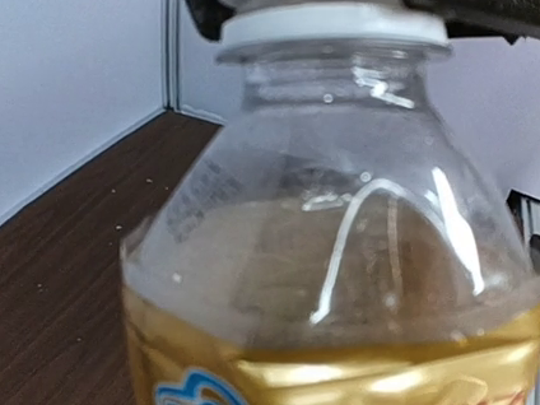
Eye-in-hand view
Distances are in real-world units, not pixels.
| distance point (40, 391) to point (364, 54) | 436 mm |
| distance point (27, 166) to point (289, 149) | 653 mm |
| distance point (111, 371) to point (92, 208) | 270 mm |
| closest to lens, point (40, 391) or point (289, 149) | point (289, 149) |
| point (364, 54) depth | 57 mm |
